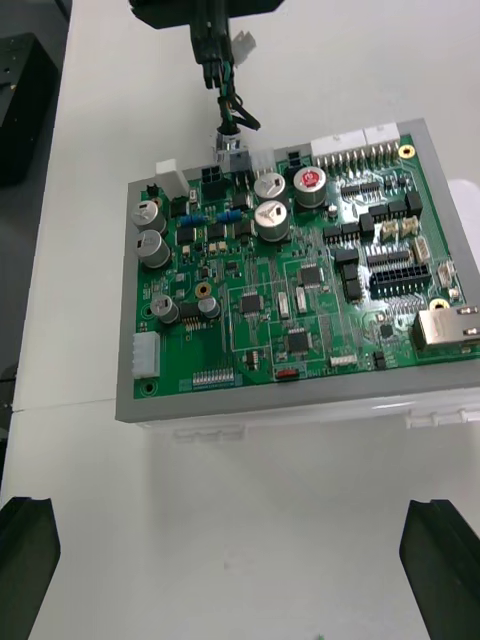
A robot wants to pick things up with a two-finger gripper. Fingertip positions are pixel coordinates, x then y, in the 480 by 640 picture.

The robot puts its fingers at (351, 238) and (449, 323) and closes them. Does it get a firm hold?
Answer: No

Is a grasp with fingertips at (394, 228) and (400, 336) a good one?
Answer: No

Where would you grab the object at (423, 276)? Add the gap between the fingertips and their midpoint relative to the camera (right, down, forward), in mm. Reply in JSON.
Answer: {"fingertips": [[355, 290], [441, 269]], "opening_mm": 43, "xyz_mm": [82, -21, 196]}

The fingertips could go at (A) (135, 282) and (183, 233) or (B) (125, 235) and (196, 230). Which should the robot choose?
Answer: A

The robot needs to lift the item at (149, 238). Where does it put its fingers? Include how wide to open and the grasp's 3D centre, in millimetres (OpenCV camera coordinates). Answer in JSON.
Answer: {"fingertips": [[120, 256], [192, 254]], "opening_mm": 47, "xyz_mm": [-47, -39, 234]}

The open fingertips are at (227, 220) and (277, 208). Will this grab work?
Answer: No

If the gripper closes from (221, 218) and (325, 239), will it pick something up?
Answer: Yes

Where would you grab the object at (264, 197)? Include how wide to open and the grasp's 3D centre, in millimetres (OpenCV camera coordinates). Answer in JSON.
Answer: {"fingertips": [[265, 162], [285, 269]], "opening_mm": 76, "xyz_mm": [23, -63, 225]}

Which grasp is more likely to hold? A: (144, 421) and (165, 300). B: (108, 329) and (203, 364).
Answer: B

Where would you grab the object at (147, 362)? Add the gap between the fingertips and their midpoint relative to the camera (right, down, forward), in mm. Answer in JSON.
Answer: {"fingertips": [[120, 360], [179, 354]], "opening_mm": 35, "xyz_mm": [-46, 20, 213]}

